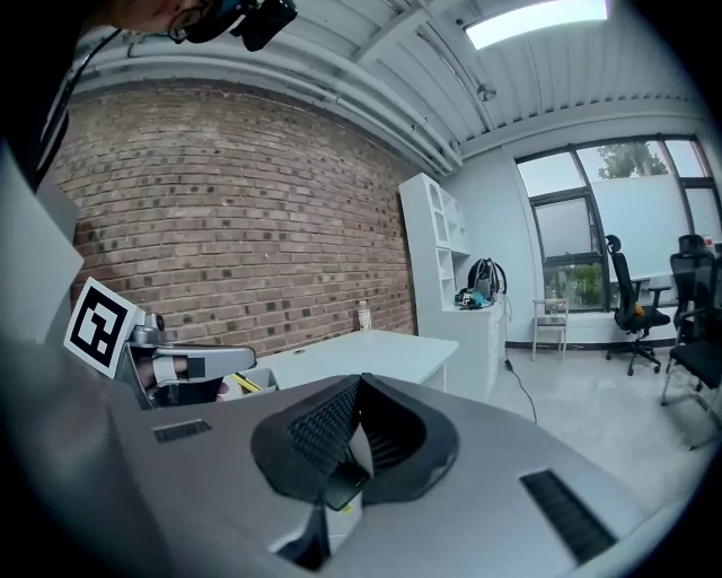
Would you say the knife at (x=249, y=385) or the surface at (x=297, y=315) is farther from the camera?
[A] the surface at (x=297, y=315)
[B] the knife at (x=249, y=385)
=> A
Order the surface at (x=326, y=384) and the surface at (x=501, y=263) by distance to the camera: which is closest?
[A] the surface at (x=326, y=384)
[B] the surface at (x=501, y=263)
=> A
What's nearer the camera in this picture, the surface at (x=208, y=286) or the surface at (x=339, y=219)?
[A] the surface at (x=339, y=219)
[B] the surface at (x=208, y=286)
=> B
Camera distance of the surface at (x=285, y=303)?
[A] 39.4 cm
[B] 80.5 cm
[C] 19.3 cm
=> B
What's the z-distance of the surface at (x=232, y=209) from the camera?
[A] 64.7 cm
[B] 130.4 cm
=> A
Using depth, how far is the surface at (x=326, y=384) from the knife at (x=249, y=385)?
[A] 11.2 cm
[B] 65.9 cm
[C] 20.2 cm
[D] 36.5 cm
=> D
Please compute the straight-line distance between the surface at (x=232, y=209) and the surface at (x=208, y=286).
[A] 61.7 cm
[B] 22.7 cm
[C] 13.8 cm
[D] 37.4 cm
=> D
